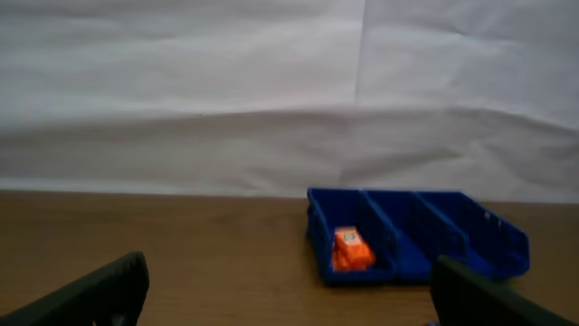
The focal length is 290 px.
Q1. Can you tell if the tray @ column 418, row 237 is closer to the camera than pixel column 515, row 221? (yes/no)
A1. Yes

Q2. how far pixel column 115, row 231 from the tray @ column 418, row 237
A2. 20.2 inches

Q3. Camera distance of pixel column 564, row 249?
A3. 21.1 inches

